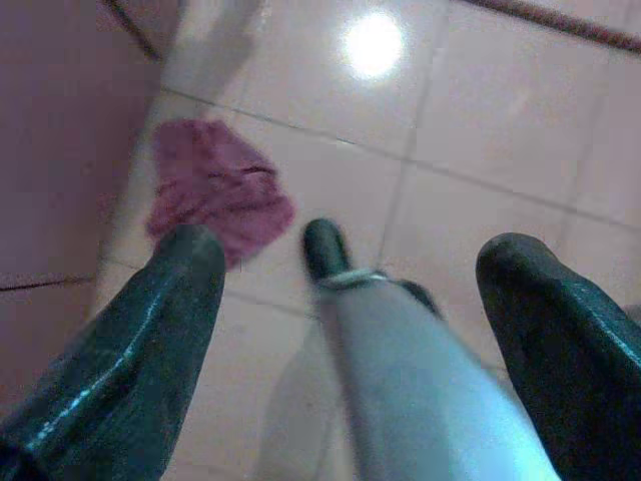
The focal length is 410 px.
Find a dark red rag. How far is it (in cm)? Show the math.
Pixel: (215, 184)
Edges: (155, 188), (290, 199)
Apparent size = √((290 − 155)² + (199 − 188)²) = 135 px
Physical size ≈ 22.5 cm
Distance from the camera = focal length × physical size / apparent size = 410 × 22.5 / 135 = 68.3 cm
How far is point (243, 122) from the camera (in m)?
0.67
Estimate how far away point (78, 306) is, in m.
0.60
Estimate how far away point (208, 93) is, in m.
0.68
